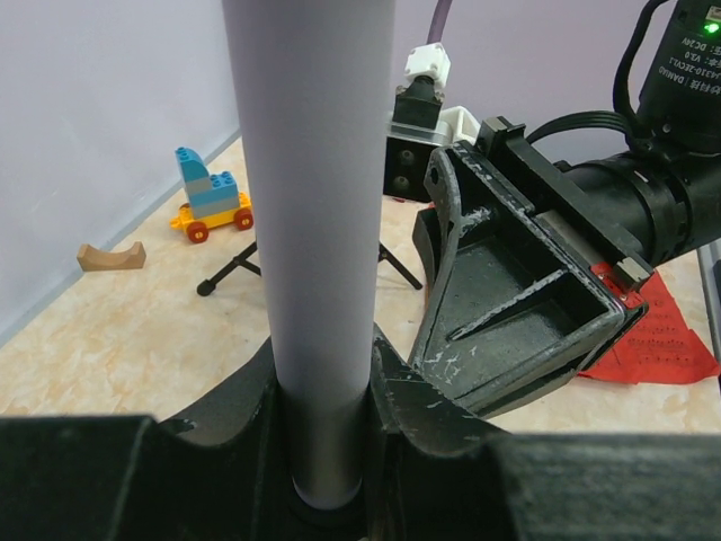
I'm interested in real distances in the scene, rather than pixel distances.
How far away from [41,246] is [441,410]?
626 millimetres

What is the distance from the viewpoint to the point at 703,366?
0.505 meters

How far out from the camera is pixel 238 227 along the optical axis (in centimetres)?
66.0

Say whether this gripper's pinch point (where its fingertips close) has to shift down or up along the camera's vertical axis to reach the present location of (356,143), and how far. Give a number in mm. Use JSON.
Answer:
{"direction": "up", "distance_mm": 36}

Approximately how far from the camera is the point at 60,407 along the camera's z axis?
45.3cm

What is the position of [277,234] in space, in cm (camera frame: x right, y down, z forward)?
(-1.3, -0.5, 7.3)

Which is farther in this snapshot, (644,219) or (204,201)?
(204,201)

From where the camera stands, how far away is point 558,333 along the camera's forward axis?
6.80 inches

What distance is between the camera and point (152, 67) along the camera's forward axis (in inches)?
26.08

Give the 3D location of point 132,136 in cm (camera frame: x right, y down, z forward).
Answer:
(-31.9, -18.7, 65.7)

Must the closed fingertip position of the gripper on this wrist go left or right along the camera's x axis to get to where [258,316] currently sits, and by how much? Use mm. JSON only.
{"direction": "left", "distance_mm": 106}

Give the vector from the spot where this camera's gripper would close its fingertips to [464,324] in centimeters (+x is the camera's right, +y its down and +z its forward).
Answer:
(4.7, 0.0, 2.7)

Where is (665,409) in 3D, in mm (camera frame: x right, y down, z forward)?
(286, 131, 474)

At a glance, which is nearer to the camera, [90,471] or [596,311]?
[90,471]

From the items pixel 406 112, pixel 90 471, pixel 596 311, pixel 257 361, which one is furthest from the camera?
pixel 406 112

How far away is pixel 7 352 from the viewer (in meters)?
0.497

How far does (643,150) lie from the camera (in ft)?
0.740

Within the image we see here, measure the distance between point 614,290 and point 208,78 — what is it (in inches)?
30.28

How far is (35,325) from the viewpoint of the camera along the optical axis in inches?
20.73

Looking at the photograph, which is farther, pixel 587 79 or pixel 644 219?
pixel 587 79

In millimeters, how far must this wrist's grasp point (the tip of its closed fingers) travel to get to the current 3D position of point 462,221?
77

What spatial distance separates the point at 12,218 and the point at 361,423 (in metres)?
0.575

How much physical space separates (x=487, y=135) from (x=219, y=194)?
0.480 metres

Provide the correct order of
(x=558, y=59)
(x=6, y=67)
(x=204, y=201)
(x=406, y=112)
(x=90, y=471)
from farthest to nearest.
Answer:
(x=558, y=59)
(x=204, y=201)
(x=6, y=67)
(x=406, y=112)
(x=90, y=471)

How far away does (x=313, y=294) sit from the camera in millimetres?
79

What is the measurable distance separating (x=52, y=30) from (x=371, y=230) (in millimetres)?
607

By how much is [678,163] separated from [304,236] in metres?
0.212
